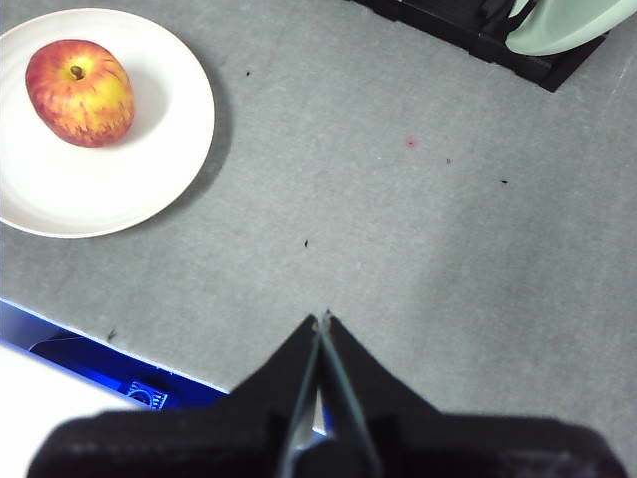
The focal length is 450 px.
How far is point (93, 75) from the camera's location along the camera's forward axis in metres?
0.321

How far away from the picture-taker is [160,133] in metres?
0.383

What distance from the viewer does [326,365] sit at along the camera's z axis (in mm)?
107

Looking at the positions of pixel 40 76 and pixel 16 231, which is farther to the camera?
pixel 16 231

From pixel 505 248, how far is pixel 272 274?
0.657ft

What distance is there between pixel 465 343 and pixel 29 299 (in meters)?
0.338

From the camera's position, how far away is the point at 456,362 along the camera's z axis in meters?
0.360

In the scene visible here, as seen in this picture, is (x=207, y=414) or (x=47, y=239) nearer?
(x=207, y=414)

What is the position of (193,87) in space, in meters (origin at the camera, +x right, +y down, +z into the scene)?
(-0.105, -0.128, 0.384)

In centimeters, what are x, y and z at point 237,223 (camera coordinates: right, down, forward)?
(-6.7, -1.3, 37.3)

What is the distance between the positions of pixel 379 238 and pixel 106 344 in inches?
8.92

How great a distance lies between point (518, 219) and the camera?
0.394 metres

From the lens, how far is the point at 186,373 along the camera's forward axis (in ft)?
1.116

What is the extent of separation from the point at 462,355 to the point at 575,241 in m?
0.146

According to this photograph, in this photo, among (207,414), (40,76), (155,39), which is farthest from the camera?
(155,39)

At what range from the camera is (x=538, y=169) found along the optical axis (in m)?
0.408

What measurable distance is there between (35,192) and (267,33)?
24.0 centimetres

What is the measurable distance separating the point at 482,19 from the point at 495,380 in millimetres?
331

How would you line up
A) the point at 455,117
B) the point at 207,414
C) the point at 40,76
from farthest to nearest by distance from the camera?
1. the point at 455,117
2. the point at 40,76
3. the point at 207,414

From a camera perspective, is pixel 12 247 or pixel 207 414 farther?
pixel 12 247

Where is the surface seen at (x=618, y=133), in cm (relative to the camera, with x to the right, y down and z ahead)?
(28.4, -10.0, 42.4)

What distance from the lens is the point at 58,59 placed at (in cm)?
31.9

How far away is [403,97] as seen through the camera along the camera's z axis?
0.414 metres
